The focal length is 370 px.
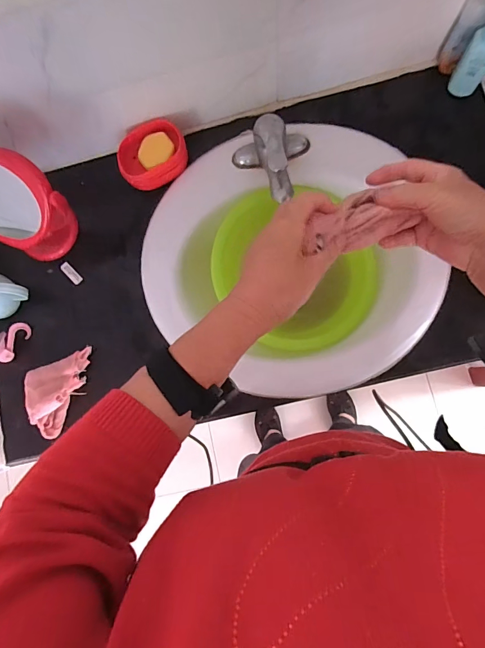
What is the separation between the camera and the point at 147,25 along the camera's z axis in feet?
1.568

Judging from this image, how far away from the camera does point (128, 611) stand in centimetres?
19.8

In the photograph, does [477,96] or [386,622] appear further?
[477,96]

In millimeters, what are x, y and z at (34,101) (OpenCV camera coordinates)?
(-296, -315, 530)

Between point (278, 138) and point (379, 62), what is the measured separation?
24.7cm

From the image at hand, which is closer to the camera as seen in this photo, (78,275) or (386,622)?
(386,622)

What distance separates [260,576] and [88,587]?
0.325 feet

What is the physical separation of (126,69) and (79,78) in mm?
65

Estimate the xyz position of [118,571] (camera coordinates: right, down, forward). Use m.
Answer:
(-0.078, 0.155, 0.233)

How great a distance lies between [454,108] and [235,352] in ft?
2.043

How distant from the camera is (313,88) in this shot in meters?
0.626

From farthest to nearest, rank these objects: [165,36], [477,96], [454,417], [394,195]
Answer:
[454,417], [477,96], [165,36], [394,195]

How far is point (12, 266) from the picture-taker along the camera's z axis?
26.39 inches

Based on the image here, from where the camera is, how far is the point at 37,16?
0.426m

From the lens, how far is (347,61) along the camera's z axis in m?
0.601

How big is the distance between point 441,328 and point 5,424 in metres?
0.733

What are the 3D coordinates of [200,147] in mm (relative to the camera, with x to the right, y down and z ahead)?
(-75, -316, 670)

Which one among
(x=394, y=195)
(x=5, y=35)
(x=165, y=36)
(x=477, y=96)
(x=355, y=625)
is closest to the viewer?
(x=355, y=625)

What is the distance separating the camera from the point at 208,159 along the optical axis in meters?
0.639

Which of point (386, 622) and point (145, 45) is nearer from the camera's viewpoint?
point (386, 622)

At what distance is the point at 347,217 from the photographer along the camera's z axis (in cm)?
36.2

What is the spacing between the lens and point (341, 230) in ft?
1.165

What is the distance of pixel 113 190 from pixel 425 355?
0.597 m
